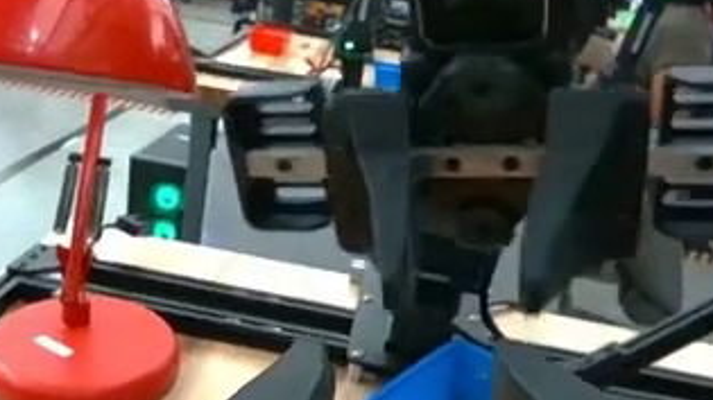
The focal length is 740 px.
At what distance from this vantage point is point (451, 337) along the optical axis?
2.061 ft

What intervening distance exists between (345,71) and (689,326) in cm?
125.0

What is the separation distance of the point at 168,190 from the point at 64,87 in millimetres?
1896

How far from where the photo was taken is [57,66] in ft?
0.863

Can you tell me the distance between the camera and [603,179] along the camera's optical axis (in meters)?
0.218

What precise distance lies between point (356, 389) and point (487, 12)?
16.72 inches

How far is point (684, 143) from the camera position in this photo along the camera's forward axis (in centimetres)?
23.6

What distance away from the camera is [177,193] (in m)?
2.113

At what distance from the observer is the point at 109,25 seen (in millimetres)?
273

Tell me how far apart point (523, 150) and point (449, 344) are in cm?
37.6

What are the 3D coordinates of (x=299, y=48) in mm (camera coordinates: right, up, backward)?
(-168, 446, -2208)

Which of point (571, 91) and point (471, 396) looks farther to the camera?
point (471, 396)

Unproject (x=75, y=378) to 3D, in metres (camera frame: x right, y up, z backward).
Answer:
(-0.202, -0.129, -0.518)

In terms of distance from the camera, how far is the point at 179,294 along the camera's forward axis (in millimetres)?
689

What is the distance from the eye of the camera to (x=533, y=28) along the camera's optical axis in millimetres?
248

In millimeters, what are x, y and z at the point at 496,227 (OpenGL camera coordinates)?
(50, -10, -260)

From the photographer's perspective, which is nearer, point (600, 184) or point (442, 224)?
point (600, 184)

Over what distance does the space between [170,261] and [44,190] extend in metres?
2.650

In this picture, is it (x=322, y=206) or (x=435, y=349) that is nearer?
(x=322, y=206)

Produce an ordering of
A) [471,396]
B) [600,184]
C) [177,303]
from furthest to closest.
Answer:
1. [177,303]
2. [471,396]
3. [600,184]

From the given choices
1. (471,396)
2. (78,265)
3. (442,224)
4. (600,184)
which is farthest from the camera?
(471,396)

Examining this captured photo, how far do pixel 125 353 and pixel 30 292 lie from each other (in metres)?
0.151

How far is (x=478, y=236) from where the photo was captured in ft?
0.862
